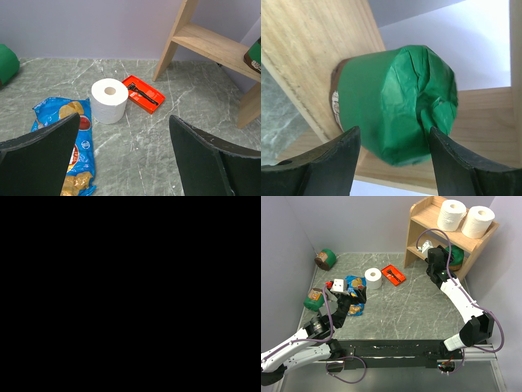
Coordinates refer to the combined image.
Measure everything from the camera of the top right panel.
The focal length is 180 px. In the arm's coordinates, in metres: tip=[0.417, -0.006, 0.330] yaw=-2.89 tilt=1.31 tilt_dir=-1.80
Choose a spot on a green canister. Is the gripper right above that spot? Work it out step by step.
Green canister: at (393, 100)
Going straight down, the gripper lands at: (394, 130)
Error right in the image: about -0.011 m
Error up in the image: about 0.022 m
Image right, in the arm's axes = (cos(yaw), sin(yaw)) = (cos(-2.89), sin(-2.89)) = (-0.969, -0.249)
Image up, in the arm's axes = (-sin(yaw), cos(yaw)) = (0.249, -0.969)
Move = error right * image right + error up * image up = -0.011 * (-0.969, -0.249) + 0.022 * (0.249, -0.969) = (0.016, -0.019) m
Goal = tip + move = (0.417, -0.006) + (0.016, -0.019) = (0.433, -0.025) m
Distance to move = sqrt(0.016^2 + (-0.019)^2) = 0.025 m
Lined up (within 0.02 m)? 0.025 >= 0.02, so no
